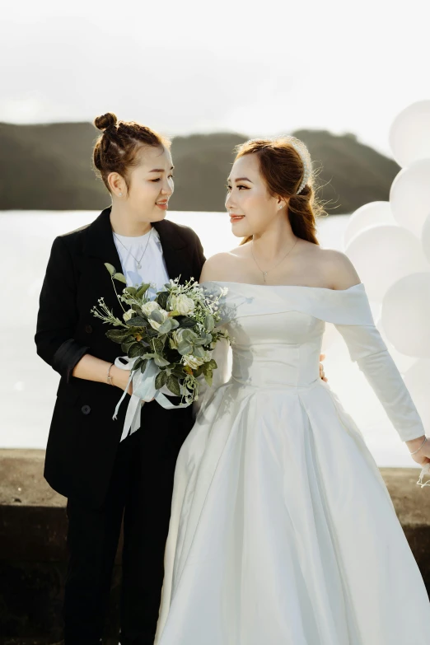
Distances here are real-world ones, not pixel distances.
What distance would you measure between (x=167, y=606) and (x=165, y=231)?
107 centimetres

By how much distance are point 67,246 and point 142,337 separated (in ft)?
1.30

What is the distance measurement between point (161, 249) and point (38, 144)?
2734mm

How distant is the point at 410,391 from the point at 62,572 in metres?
1.42

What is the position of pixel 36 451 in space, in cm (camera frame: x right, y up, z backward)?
(-75, -54, -281)

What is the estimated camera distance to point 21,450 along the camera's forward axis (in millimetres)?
2824

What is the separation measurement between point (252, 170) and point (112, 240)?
0.45 m

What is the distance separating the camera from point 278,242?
2002 mm

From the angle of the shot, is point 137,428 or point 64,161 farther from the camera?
point 64,161

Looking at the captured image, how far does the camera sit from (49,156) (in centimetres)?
439

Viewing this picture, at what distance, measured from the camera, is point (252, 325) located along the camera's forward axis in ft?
6.10

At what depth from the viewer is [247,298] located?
1.87 m

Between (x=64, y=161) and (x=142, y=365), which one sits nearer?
(x=142, y=365)

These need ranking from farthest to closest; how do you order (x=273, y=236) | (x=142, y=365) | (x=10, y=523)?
1. (x=10, y=523)
2. (x=273, y=236)
3. (x=142, y=365)

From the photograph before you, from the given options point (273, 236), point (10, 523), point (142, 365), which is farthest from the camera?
point (10, 523)

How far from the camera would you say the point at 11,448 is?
9.42ft

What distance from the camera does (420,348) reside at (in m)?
2.33

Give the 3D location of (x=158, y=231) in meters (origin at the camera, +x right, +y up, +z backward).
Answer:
(-0.17, 0.27, -1.98)

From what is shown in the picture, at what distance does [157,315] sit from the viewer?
1574mm

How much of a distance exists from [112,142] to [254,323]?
0.64m

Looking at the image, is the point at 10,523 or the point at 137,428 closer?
the point at 137,428

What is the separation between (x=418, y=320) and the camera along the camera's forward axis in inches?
89.7

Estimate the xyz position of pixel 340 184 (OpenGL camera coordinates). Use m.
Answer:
(0.77, 0.84, -4.09)
